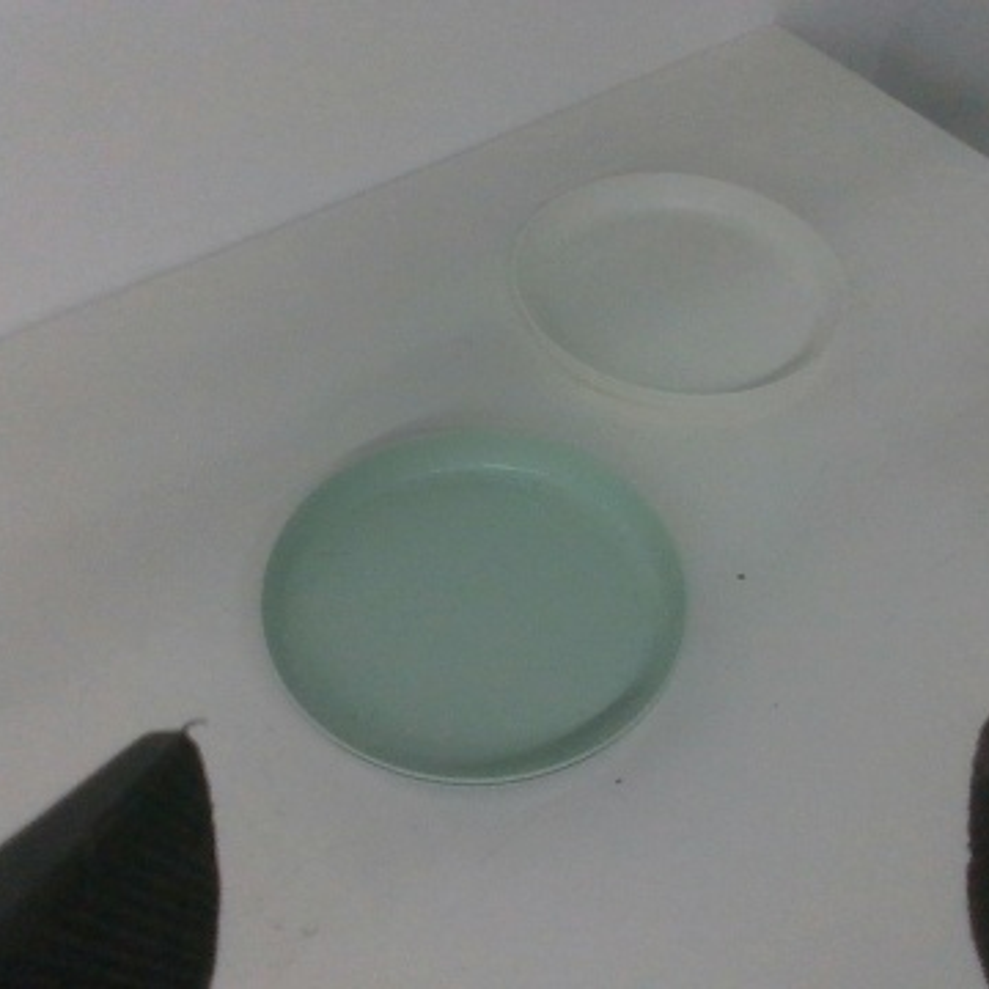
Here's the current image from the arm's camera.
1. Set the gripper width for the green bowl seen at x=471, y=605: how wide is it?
About 18 cm.
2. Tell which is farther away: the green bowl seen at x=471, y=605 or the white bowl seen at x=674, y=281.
I think the white bowl.
